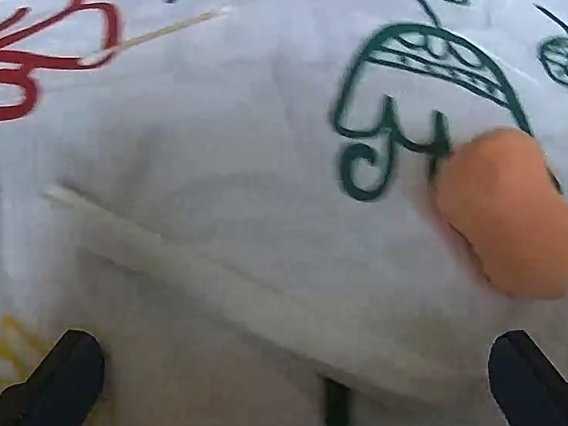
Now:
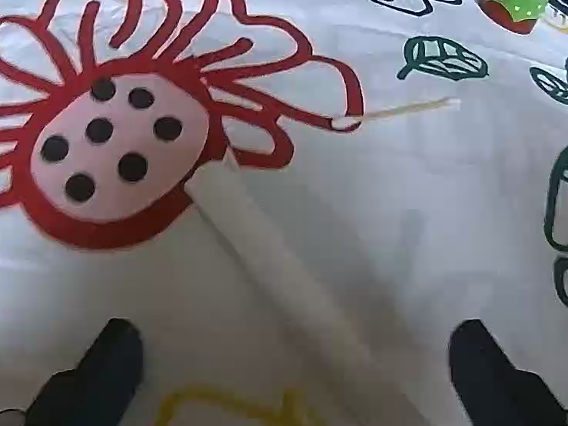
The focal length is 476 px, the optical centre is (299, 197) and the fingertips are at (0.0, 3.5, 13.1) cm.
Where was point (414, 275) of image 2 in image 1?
[146, 191]
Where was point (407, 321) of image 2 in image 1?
[128, 237]
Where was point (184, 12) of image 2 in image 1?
out of view
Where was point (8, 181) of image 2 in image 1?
out of view
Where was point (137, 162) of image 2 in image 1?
out of view
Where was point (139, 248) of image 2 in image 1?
out of view
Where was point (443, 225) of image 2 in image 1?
[190, 134]
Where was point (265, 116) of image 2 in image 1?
[21, 72]
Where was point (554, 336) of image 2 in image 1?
[331, 234]
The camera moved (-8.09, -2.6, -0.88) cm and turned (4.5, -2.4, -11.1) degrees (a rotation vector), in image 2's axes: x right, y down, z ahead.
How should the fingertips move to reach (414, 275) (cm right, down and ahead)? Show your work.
Match in image 1: (146, 191)
Lens distortion: small
Without the rotation = (146, 191) rotated by (-4.5, 2.4, 11.1) degrees = (168, 201)
Disparity in x = 168 − 414 = -246 px
Pixels from centre = 168 − 299 = -131 px
Depth = (focal length × move right − pixels from centre × move ahead) / disparity = (476 × (-8.09) − (-131) × (-0.88)) / (-246) = (-3850.84 − 115.28) / (-246) = -3966.12 / (-246) = 16.1 cm
Right of the camera = (x − centre x) × depth / focal length = (414 − 299) × 16.1 / 476 = 3.9 cm
Down from the camera = (y − centre y) × depth / focal length = (275 − 197) × 16.1 / 476 = 2.6 cm
Offset = (right, down, depth) − fingertips = (3.9, 2.6, 16.1) − (0.0, 3.5, 13.1) = (3.9, -0.9, 3.0) cm
Between the fingers? no
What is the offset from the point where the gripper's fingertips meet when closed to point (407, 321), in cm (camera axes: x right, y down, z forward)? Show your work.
Match in image 1: (128, 237)
Lens distortion: small
Without the rotation = (128, 237) rotated by (-4.5, 2.4, 11.1) degrees = (141, 242)
Disparity in x = 141 − 407 = -266 px
Pixels from centre = 141 − 299 = -158 px
Depth = (focal length × move right − pixels from centre × move ahead) / disparity = (476 × (-8.09) − (-158) × (-0.88)) / (-266) = (-3850.84 − 139.04) / (-266) = -3989.88 / (-266) = 15.0 cm
Right of the camera ≈ 3.6 cm
Down from the camera ≈ 4.1 cm
Offset = (right, down, depth) − fingertips = (3.6, 4.1, 15.0) − (0.0, 3.5, 13.1) = (3.6, 0.6, 1.9) cm
Between the fingers? no
